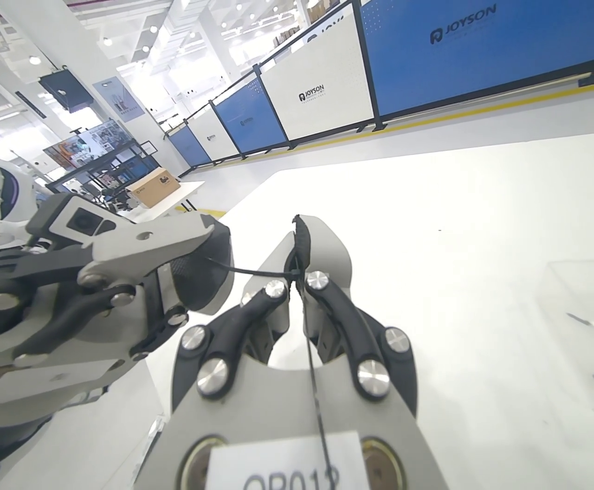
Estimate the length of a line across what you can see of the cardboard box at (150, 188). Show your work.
Real size ≈ 25.9 cm
Edges: (137, 198), (171, 175)
Size in pixels = √((171 − 137)² + (198 − 175)²) = 41 px
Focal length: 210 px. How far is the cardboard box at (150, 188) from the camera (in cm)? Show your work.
Depth = focal length × real size ÷ size in pixels = 210 × 25.9 ÷ 41 = 132.7 cm
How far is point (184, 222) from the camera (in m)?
0.11
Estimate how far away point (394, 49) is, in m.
1.62
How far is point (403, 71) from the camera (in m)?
1.70
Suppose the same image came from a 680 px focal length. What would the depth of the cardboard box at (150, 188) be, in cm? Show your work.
Depth = focal length × real size ÷ size in pixels = 680 × 25.9 ÷ 41 = 429.6 cm
